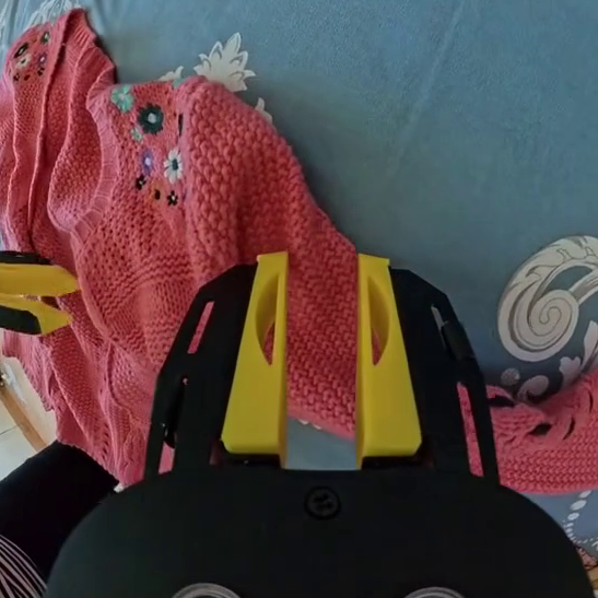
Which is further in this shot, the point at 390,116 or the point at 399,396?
the point at 390,116

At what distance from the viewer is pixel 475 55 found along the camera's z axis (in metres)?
0.132

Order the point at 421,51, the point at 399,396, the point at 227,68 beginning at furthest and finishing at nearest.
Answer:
1. the point at 227,68
2. the point at 421,51
3. the point at 399,396

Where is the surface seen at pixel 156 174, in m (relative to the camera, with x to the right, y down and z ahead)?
(-0.107, -0.089, 0.201)

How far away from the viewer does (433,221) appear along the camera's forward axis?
183 mm

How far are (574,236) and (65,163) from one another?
1.513 ft

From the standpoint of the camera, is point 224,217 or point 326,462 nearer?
point 224,217

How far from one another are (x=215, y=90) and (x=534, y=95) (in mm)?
205

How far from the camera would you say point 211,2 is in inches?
6.96

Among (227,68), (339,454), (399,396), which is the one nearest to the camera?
(399,396)

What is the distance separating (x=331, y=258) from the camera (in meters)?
0.197

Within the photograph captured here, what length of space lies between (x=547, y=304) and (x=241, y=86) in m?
0.277

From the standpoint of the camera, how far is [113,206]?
212 millimetres

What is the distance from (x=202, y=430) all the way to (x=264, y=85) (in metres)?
0.223

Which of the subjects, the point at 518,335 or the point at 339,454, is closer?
the point at 518,335

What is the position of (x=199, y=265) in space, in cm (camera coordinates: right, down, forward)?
(-6.4, -2.1, 19.1)

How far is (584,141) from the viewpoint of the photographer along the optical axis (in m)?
0.124

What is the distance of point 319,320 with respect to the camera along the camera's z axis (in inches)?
8.11

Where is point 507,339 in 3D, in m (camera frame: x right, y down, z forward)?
(0.150, 0.033, 0.189)

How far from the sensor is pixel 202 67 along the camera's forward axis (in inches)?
7.96

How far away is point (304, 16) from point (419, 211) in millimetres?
165

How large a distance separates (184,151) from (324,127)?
0.310 feet

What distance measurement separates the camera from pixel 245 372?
0.252 ft
